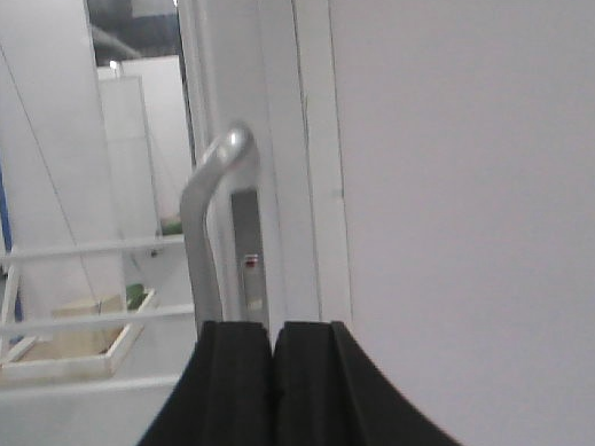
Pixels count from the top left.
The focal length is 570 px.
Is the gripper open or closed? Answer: The gripper looks closed, with its two dark fingers together.
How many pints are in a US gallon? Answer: There are 8 pints in a US gallon.
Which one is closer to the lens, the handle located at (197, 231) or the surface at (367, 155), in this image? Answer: the handle located at (197, 231)
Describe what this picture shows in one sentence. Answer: A close view of a white door with a silver handle and a dark lock plate, with white shelves holding a few items visible to the left and dark gripper fingers at the bottom.
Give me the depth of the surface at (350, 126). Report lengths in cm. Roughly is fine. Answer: ~52 centimetres
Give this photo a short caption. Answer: Robot gripper near a white door's handle
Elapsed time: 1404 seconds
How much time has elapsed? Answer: 1404 seconds
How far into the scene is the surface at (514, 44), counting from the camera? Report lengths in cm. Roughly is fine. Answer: ~51 centimetres
